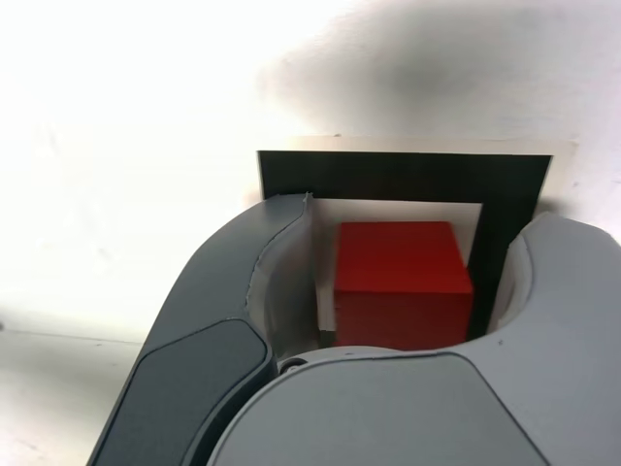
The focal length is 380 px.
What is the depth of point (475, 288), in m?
0.154
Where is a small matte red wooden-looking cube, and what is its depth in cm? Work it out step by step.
Position in the image: (402, 283)
Endpoints: (334, 287), (471, 285)
Apparent size = sqrt((471 - 334)**2 + (287 - 285)**2) = 137 px
Real size ~ 3.9 cm
Distance from the camera = focal length * real size / apparent size = 380 * 3.9 / 137 = 10.8 cm
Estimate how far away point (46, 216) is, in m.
0.163
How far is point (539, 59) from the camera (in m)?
0.107
